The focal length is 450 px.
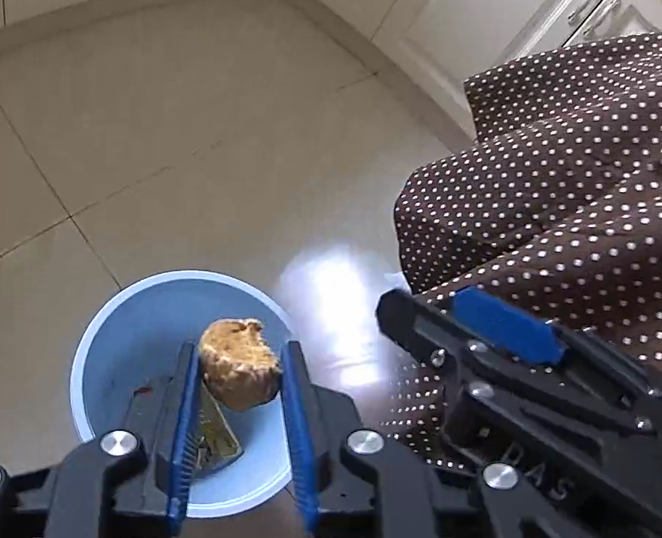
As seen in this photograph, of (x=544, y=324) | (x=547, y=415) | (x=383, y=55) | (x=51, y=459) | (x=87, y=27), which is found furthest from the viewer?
(x=383, y=55)

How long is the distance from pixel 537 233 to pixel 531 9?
83.2 centimetres

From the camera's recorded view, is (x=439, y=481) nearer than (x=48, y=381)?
Yes

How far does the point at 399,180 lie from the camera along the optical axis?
1.062 meters

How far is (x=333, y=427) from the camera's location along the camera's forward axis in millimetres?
91

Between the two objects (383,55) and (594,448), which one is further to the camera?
(383,55)

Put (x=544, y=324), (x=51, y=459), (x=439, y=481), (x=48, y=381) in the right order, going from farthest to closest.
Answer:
(x=48, y=381), (x=51, y=459), (x=544, y=324), (x=439, y=481)

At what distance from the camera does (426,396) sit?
32.7cm

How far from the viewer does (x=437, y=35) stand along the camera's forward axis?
3.416 ft

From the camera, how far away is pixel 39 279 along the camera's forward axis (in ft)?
1.919

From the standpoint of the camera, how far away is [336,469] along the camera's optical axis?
0.258ft

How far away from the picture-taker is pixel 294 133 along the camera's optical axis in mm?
972

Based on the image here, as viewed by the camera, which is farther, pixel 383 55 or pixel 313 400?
pixel 383 55

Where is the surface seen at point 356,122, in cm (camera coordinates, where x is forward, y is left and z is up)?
(109.0, -7.3, 36.5)

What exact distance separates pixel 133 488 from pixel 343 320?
0.755 metres

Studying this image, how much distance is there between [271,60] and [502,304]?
1051 millimetres

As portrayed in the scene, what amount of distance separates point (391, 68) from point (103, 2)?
0.795 metres

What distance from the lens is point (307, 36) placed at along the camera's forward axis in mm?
1184

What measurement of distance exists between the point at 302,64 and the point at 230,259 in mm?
644

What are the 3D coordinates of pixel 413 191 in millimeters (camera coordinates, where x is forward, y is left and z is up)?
(457, -88, 79)

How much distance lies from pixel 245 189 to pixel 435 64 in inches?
25.68

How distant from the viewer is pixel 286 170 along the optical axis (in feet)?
2.998

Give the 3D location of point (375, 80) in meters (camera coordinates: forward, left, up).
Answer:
(1.229, -0.147, 0.544)
